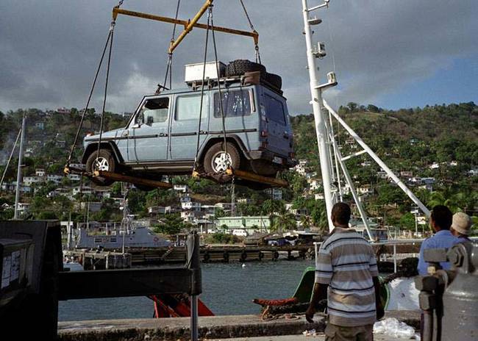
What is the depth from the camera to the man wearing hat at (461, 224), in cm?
382.4
